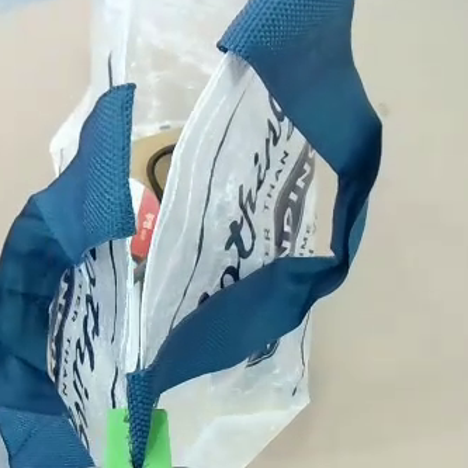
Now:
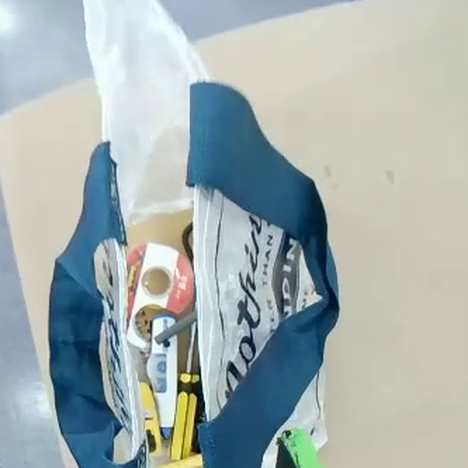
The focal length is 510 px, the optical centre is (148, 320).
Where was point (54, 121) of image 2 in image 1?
[10, 45]
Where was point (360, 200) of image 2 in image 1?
hidden
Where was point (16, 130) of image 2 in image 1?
out of view
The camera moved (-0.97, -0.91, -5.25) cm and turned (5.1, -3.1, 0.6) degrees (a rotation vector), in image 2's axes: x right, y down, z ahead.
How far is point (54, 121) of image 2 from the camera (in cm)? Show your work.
Same point in image 1: (10, 45)
Lens distortion: too large to triangulate
Depth: about 48.3 cm
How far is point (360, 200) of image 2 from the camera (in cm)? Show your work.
Same point in image 1: hidden, so can't triangulate
Depth: about 42.2 cm
